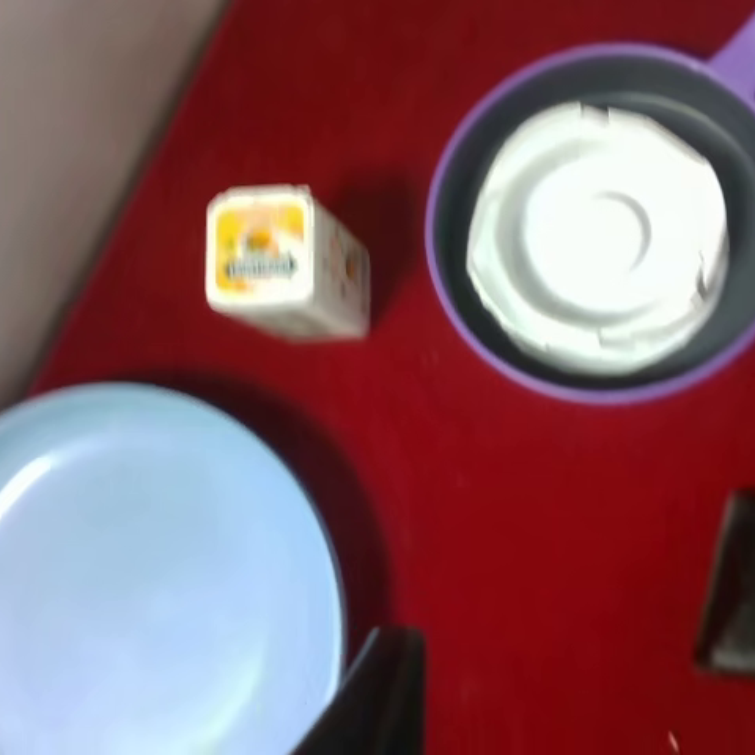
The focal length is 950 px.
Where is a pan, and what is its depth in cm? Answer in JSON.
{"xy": [703, 101], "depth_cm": 38.6}
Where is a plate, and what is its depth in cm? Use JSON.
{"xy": [148, 593], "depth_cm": 42.3}
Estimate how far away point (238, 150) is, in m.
0.439
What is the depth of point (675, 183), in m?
0.385
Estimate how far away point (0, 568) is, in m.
0.432
